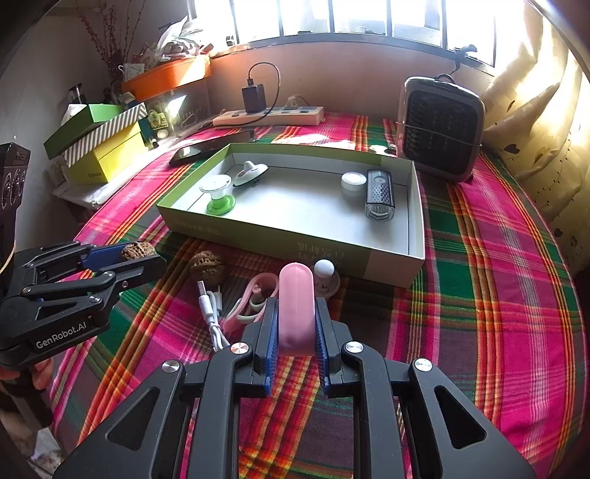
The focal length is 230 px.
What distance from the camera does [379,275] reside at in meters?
0.155

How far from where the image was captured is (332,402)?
0.363 feet

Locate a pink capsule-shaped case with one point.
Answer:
(295, 306)

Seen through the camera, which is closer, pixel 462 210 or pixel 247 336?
pixel 247 336

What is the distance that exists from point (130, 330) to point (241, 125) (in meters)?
0.465

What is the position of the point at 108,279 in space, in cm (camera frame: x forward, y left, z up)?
(9.9, 10.7, -1.9)

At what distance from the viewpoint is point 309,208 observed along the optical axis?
8.93 inches

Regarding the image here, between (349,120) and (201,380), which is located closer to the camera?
(201,380)

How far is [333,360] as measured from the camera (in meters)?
0.073

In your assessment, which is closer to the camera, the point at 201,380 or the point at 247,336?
the point at 201,380

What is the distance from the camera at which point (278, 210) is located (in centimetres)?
22.8

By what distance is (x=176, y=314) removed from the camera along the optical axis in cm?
15.9

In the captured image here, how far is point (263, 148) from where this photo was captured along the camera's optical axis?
0.276 m

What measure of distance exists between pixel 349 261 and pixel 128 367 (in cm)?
19.3

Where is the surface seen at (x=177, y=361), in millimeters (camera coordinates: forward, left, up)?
(68, 43, -42)

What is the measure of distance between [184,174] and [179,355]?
0.280 meters

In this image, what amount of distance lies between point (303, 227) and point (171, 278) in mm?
131

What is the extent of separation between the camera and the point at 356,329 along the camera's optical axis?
142 millimetres
